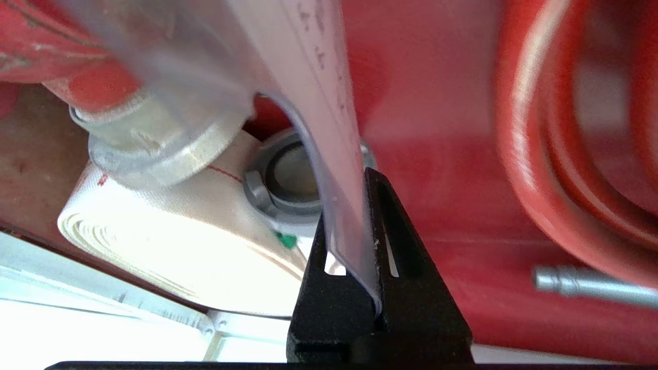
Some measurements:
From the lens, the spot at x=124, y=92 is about 15.8 centimeters away.
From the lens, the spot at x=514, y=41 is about 11.3 centimeters away.
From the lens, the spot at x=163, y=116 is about 17.1 centimeters away.
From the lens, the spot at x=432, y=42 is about 21.3 centimeters away.
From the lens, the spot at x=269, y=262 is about 29.5 centimeters away.
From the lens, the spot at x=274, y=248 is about 29.1 centimeters away.
